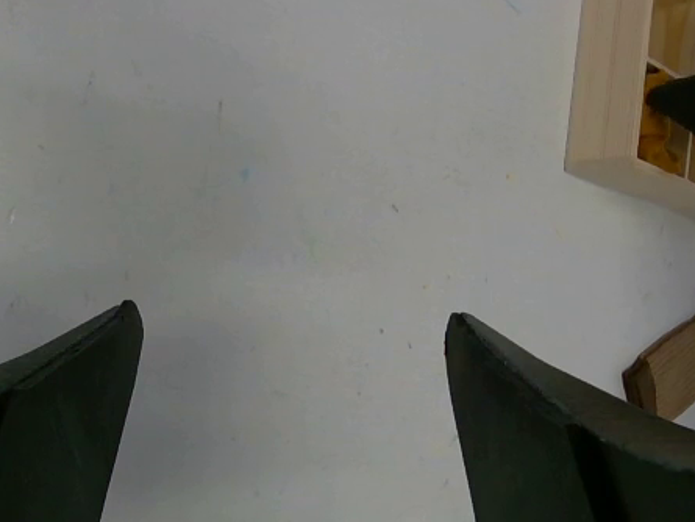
Query: How big is the depth gap between the spot at pixel (584, 138) and the spot at pixel (361, 419)?
A. 0.168 m
B. 0.092 m
Result: B
Query: How far does the camera sit from the spot at pixel (500, 310)?
A. 0.265 m
B. 0.159 m
C. 0.442 m
D. 0.738 m
Result: C
Query: i need the depth for the spot at pixel (103, 291)
A. 0.599 m
B. 1.284 m
C. 0.279 m
Result: C
